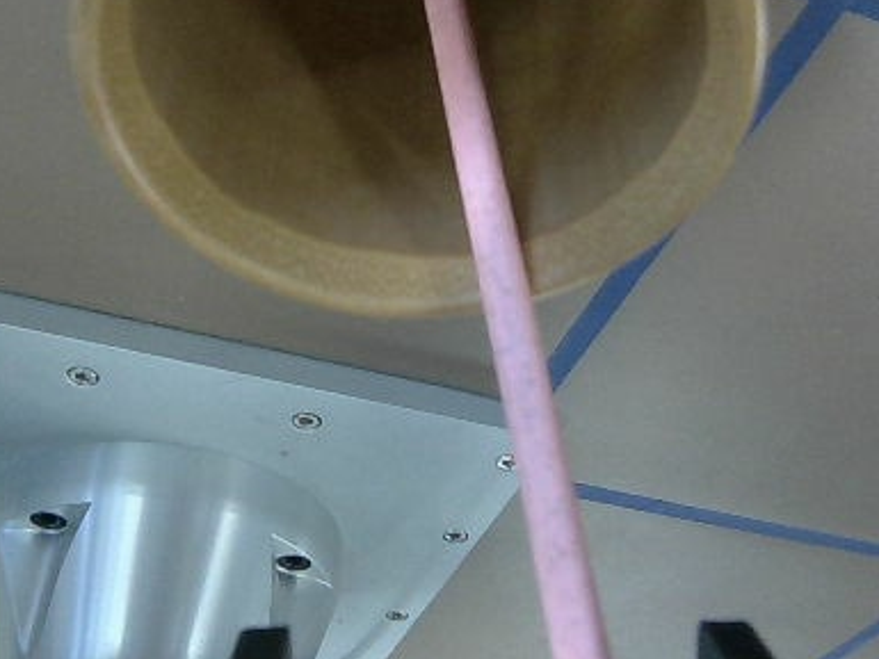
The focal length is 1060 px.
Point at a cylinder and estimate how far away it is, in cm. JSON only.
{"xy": [252, 55], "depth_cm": 16.8}
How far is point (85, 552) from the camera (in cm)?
38.0
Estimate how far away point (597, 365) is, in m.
0.37
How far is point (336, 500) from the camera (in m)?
0.42
